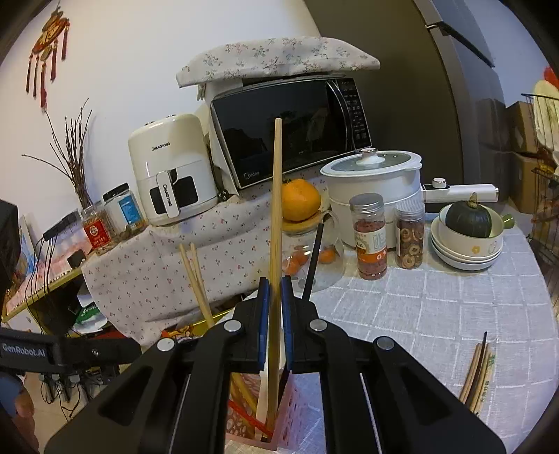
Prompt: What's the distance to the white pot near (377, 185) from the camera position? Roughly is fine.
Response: approx. 348 mm

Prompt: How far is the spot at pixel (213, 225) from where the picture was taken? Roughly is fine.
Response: approx. 566 mm

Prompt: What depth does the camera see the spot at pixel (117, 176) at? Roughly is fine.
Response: approx. 660 mm

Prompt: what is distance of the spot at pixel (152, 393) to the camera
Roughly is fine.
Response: approx. 41 mm

